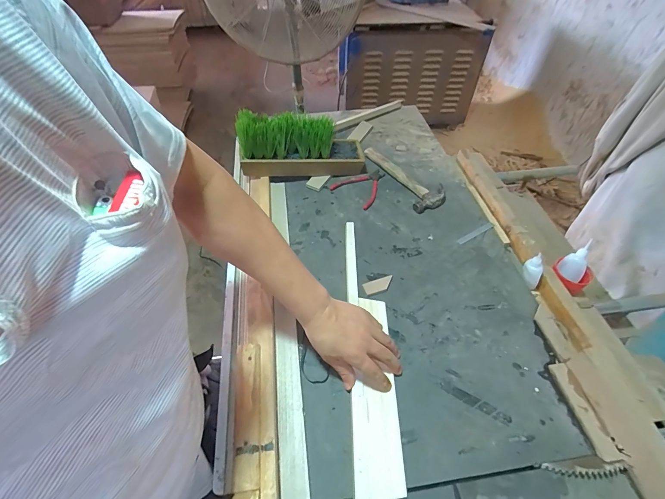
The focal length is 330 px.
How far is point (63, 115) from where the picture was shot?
0.680 ft

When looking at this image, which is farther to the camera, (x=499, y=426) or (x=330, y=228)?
(x=330, y=228)

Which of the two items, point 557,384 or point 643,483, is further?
point 557,384

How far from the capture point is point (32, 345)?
0.607 ft

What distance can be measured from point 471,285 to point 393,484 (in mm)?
371

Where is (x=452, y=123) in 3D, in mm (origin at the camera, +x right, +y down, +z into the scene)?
(968, -1018, 2642)

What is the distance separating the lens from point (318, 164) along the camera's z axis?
807mm

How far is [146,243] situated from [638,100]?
1466mm

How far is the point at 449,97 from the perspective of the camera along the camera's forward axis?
8.028 feet

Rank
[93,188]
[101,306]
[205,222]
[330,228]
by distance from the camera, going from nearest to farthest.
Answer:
1. [101,306]
2. [93,188]
3. [205,222]
4. [330,228]

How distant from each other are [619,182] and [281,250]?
52.85 inches

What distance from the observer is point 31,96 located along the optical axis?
0.194 m

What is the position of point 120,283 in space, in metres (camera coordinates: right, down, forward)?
(-0.144, 0.023, 0.223)

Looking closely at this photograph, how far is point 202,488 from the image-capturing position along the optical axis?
43.1cm

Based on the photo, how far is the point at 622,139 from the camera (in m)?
1.148

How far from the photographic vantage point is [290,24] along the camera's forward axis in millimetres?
1180

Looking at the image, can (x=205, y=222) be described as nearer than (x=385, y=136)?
Yes

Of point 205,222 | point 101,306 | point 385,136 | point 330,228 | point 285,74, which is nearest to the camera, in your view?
point 101,306

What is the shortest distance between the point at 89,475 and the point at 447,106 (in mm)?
2796

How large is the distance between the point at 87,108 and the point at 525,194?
1102 millimetres

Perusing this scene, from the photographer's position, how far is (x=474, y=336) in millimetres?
577

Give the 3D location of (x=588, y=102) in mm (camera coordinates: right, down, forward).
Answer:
(1653, -946, 2116)

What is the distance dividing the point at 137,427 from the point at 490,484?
44.5 cm
